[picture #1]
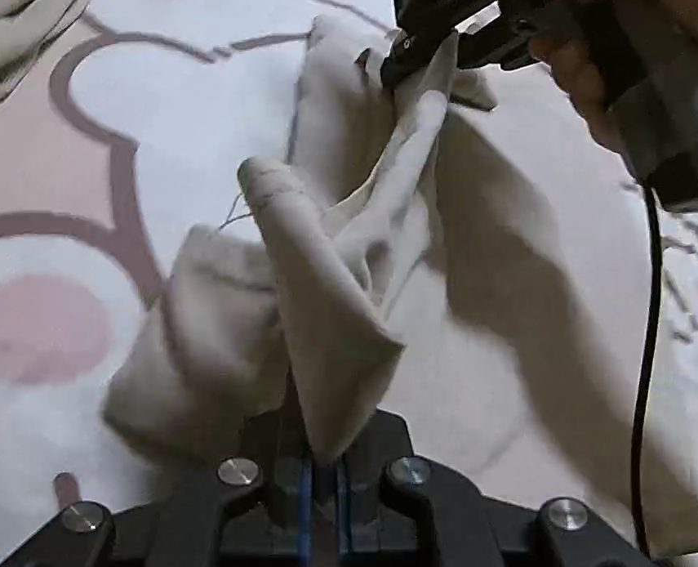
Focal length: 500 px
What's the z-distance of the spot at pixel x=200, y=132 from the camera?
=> 8.7 in
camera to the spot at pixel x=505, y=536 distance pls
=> 2.8 in
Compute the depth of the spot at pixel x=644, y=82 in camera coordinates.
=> 5.8 in
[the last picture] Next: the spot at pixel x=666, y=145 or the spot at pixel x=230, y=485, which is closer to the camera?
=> the spot at pixel x=230, y=485
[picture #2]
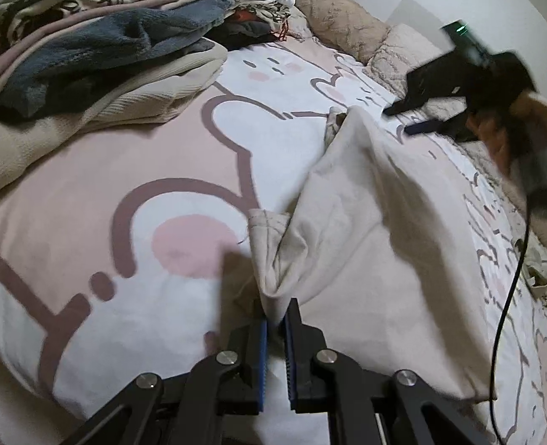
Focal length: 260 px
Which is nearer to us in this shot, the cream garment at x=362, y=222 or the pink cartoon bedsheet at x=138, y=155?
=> the pink cartoon bedsheet
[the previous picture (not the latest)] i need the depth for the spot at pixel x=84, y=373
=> 5.3 in
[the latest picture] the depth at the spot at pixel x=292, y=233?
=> 5.8 in
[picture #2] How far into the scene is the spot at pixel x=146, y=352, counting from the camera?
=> 3.7 in
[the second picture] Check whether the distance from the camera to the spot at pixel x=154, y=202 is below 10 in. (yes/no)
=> yes
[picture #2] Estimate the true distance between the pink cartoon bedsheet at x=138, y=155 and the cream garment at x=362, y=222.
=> 6.8 in
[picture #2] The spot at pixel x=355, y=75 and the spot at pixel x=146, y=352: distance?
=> 28.4 in
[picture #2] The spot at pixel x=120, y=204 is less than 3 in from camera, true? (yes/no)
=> no
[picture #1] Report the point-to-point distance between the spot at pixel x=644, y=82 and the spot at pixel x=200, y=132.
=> 7.6 in
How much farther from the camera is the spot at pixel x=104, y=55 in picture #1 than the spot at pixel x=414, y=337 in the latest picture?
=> 2.7 in
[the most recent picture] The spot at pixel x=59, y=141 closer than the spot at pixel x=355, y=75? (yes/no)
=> yes
